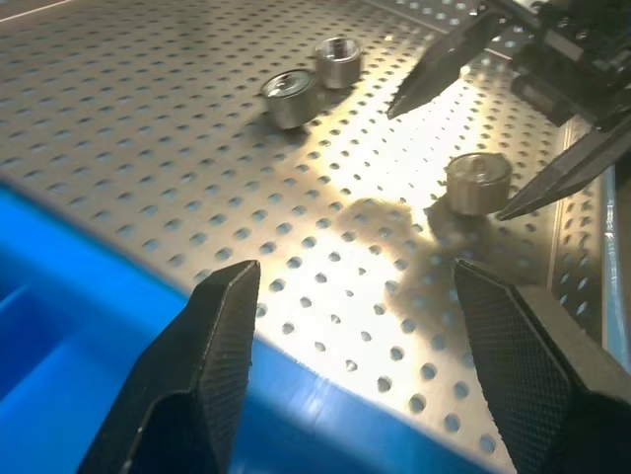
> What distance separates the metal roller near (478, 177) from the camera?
Approximately 8.3 inches.
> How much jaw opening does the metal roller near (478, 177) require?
It's about 1.3 inches across.
